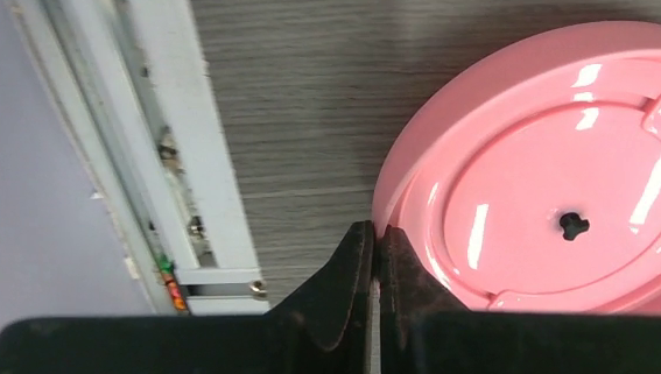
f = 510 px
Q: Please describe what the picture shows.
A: The picture shows a dark gripper at the rim of a glossy, rounded pink object on a grey wood-grain surface, with pale rails along the left side.
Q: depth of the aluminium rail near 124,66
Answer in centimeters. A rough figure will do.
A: 17 cm
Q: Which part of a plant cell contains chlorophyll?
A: Chlorophyll is contained in the chloroplasts.
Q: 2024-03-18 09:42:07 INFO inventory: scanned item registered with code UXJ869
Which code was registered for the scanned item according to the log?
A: The code was UXJ869.
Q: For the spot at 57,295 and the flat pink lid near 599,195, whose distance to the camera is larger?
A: the spot at 57,295
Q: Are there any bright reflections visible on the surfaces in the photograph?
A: Yes, bright white reflections are visible on the glossy pink surface.
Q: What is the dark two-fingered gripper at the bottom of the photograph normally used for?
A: It is normally used for grasping and holding objects.
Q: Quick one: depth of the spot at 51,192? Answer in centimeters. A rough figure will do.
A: 21 cm
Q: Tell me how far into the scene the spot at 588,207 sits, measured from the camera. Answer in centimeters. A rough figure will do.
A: 14 cm
